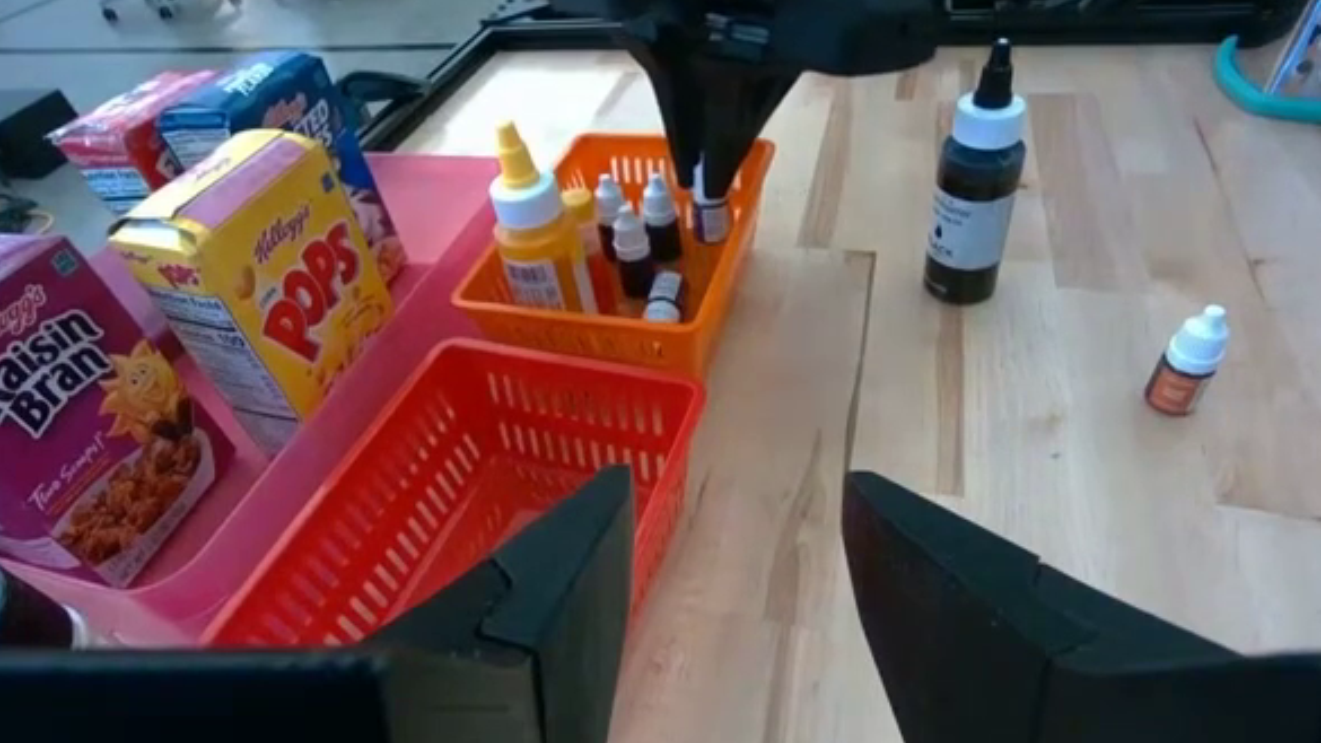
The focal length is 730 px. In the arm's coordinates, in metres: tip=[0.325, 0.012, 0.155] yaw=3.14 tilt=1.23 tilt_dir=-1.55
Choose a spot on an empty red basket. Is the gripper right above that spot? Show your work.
Empty red basket: pixel (475, 488)
Spot straight below the gripper: below the image
Error right in the image ≈ -0.104 m
Error up in the image ≈ 0.133 m
Image right, in the arm's axes = (cos(yaw), sin(yaw)) = (cos(3.14), sin(3.14)) = (-1.000, 0.002)
Image up, in the arm's axes = (-sin(yaw), cos(yaw)) = (-0.002, -1.000)
Move = error right · image right + error up · image up = -0.104 · (-1.000, 0.002) + 0.133 · (-0.002, -1.000) = (0.104, -0.133) m
Target = tip + move = (0.325, 0.012) + (0.104, -0.133) = (0.429, -0.121) m
Length of the move = √(0.104² + (-0.133)²) = 0.169 m
Lined up (within 0.02 m)? 0.169 ≥ 0.02, so no
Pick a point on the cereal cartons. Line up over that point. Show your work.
Cereal cartons: pixel (249, 274)
Spot straight below the gripper: below the image
Error right in the image ≈ -0.166 m
Error up in the image ≈ 0.152 m
Image right, in the arm's axes = (cos(yaw), sin(yaw)) = (cos(3.14), sin(3.14)) = (-1.000, 0.002)
Image up, in the arm's axes = (-sin(yaw), cos(yaw)) = (-0.002, -1.000)
Move = error right · image right + error up · image up = -0.166 · (-1.000, 0.002) + 0.152 · (-0.002, -1.000) = (0.166, -0.152) m
Target = tip + move = (0.325, 0.012) + (0.166, -0.152) = (0.491, -0.140) m
Length of the move = √(0.166² + (-0.152)²) = 0.225 m
Lined up before the move (within 0.02 m)? 0.225 ≥ 0.02, so no
